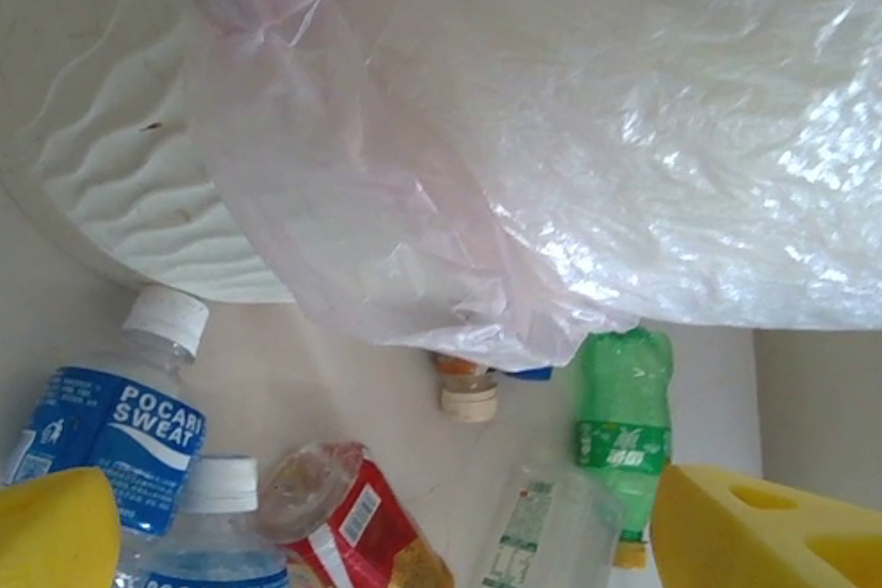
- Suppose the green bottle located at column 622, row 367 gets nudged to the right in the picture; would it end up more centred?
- no
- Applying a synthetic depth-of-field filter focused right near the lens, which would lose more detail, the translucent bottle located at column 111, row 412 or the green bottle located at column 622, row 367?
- the green bottle
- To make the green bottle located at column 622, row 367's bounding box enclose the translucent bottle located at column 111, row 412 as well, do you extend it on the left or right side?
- left
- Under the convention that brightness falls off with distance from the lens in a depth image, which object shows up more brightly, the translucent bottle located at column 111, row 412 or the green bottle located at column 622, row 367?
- the translucent bottle
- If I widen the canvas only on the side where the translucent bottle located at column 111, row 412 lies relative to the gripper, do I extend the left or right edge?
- left
